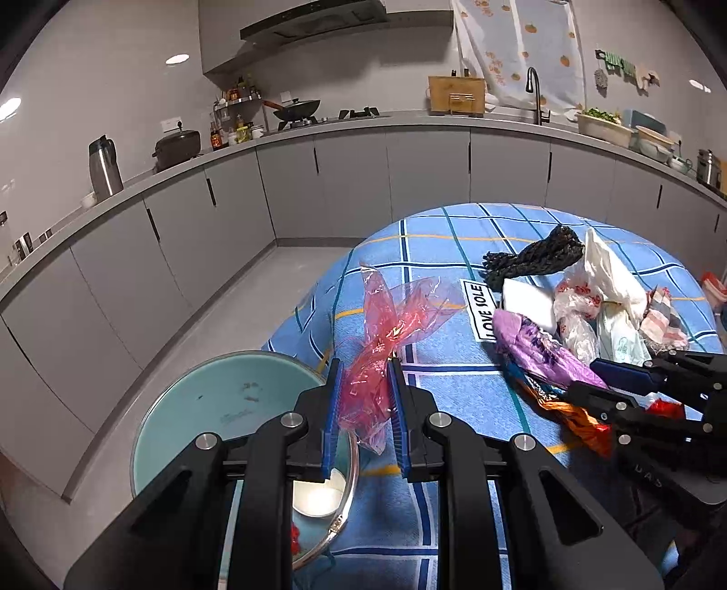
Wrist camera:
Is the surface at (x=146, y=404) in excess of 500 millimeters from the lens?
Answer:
yes
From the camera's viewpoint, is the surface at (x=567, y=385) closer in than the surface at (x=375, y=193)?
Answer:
yes
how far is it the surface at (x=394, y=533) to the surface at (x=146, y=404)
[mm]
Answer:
1241 millimeters
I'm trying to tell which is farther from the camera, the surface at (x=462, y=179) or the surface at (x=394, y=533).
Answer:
the surface at (x=462, y=179)
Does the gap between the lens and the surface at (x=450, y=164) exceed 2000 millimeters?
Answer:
no
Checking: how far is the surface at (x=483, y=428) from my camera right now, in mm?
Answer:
157 millimeters
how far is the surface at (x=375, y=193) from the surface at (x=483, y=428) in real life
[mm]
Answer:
1474 millimeters
